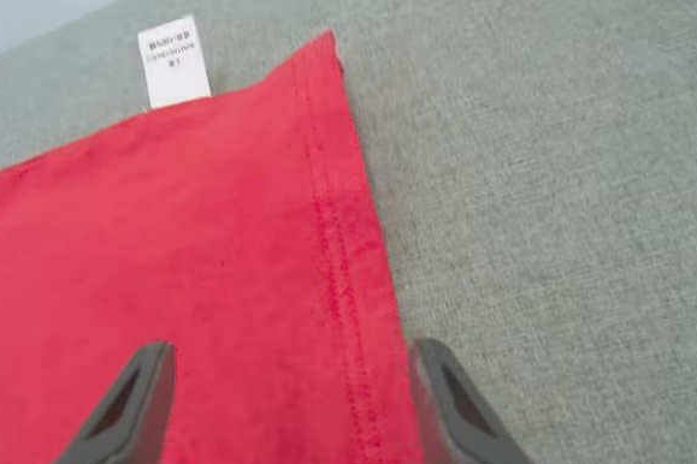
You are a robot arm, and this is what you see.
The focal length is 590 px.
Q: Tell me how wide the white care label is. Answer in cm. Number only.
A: 2.4
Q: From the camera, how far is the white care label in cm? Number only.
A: 22.9
